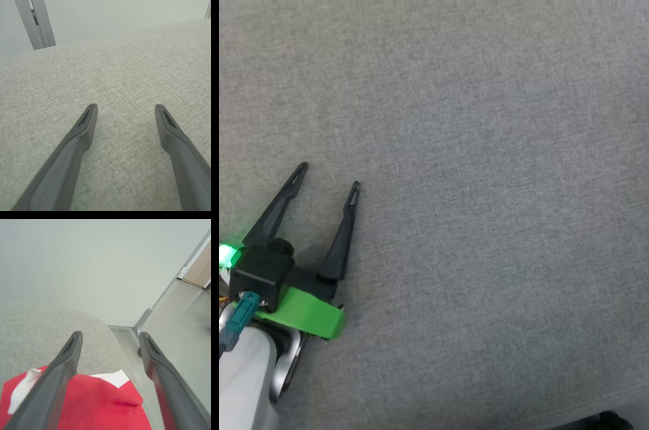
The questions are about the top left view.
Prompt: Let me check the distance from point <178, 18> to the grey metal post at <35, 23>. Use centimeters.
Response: 71.0 centimeters

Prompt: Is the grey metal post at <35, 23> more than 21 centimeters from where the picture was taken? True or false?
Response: true

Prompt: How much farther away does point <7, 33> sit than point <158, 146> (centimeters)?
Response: 34.8 centimeters

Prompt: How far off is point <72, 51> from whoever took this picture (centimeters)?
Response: 21.1 centimeters

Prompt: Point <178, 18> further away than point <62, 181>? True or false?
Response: true

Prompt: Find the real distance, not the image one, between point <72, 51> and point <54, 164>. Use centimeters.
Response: 18.2 centimeters

